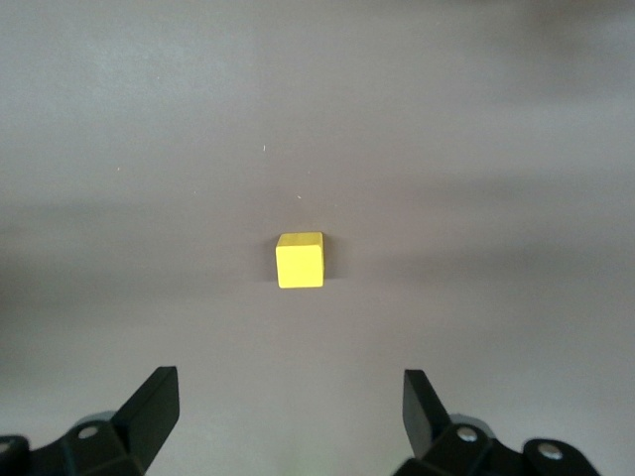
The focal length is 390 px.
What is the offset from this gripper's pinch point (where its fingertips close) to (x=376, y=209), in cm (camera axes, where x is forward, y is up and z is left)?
(28.0, 9.4, -7.6)

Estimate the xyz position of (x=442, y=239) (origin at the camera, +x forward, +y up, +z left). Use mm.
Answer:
(451, 0, -143)

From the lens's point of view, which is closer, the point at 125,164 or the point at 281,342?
the point at 125,164

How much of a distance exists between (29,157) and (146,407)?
0.453 m

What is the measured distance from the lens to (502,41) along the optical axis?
382 millimetres

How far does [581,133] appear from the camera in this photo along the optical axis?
0.406 meters

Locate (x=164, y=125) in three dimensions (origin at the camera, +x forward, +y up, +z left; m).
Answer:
(0.425, 0.127, 0.173)

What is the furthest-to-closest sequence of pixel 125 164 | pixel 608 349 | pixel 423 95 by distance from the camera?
pixel 608 349 > pixel 125 164 > pixel 423 95

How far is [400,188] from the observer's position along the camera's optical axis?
1.426ft

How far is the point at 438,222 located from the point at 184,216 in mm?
299

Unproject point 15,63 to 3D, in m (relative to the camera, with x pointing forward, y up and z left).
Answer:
(0.411, 0.190, 0.329)

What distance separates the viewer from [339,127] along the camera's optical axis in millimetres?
417

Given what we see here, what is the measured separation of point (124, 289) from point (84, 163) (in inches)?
6.37

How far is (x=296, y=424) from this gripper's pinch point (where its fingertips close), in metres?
0.436

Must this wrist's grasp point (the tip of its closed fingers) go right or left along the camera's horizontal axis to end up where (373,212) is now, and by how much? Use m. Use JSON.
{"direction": "right", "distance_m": 0.073}

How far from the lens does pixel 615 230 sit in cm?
43.7

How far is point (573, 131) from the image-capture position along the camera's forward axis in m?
0.406

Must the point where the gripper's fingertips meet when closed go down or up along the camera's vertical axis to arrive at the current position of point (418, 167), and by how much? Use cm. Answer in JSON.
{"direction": "up", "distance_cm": 14.0}

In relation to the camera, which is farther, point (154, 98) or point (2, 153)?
point (2, 153)

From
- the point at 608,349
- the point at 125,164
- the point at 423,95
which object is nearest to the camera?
the point at 423,95

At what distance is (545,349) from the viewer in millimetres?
490

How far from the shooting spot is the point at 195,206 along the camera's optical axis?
453mm

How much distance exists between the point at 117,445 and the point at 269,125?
14.24 inches

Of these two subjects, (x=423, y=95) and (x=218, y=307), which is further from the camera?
(x=218, y=307)

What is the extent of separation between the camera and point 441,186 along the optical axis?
1.416 ft

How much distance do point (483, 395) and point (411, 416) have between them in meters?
0.449

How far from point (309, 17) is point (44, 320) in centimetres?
50.8
